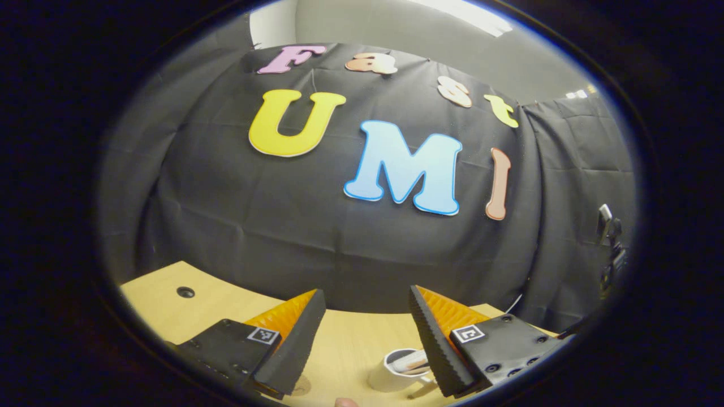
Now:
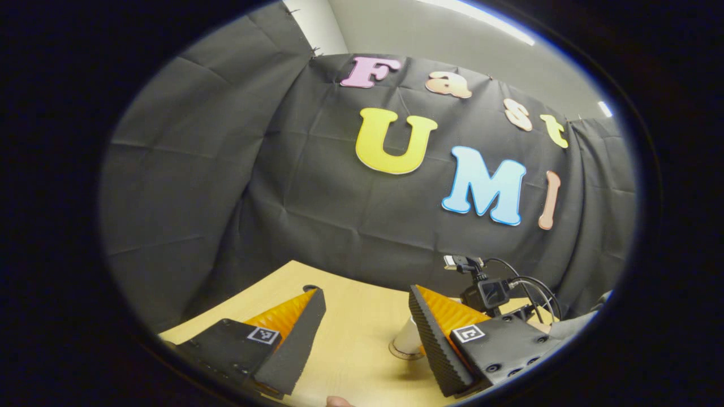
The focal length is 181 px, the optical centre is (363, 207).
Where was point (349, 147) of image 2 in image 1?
[244, 132]
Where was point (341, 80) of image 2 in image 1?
[260, 68]
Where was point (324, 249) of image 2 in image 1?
[212, 251]
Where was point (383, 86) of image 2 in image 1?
[299, 69]
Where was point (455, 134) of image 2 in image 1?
[368, 109]
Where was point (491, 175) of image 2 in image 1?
[412, 152]
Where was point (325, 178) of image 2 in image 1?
[214, 167]
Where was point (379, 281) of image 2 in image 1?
[274, 291]
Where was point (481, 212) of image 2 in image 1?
[399, 199]
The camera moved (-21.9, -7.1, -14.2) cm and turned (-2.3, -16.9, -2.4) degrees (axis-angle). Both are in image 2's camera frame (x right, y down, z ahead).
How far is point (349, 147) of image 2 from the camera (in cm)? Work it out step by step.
Same point in image 1: (244, 132)
Lens distortion: too large to triangulate
Estimated depth ≈ 77.1 cm
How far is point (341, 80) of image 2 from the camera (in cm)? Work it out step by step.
Same point in image 1: (260, 68)
Lens distortion: too large to triangulate
Estimated depth ≈ 82.4 cm
